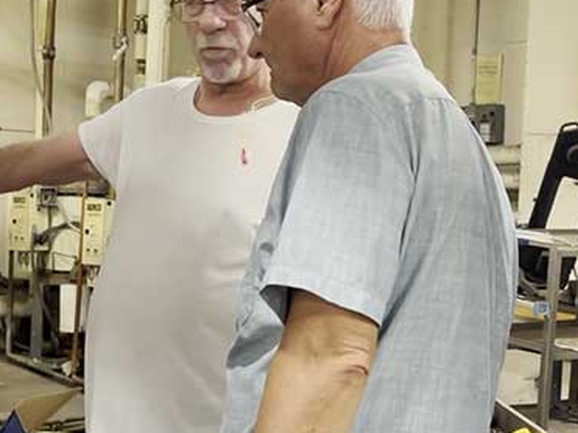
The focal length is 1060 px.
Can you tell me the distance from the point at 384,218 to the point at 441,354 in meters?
0.16

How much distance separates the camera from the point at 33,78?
6.27 m

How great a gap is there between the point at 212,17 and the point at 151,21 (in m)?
3.54

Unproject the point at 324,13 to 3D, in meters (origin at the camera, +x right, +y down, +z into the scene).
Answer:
(0.04, -0.22, 1.14)

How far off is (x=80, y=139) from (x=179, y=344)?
423mm

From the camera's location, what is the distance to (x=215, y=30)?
164 cm

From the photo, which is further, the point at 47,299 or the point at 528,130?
the point at 47,299

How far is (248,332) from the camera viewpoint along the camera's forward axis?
1.13 m

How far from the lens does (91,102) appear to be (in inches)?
219

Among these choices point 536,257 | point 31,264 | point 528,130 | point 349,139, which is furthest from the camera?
point 31,264

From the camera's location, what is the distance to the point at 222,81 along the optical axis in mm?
1651

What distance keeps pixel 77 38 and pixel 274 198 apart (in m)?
5.42

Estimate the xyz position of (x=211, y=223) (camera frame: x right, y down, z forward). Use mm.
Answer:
(-119, 11, 1621)

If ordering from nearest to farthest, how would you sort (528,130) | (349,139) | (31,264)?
(349,139), (528,130), (31,264)

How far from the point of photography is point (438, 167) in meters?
1.07

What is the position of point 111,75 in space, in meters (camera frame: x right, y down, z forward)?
(-1.07, -0.85, 6.36)

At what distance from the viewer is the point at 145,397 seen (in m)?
1.62

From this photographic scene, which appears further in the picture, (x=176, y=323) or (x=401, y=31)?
(x=176, y=323)

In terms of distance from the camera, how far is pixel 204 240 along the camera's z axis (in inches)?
63.8

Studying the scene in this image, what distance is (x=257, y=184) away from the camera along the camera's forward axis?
1.64 m

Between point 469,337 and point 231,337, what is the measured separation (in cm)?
59

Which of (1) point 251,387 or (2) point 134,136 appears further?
(2) point 134,136

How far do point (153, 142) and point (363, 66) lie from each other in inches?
25.4
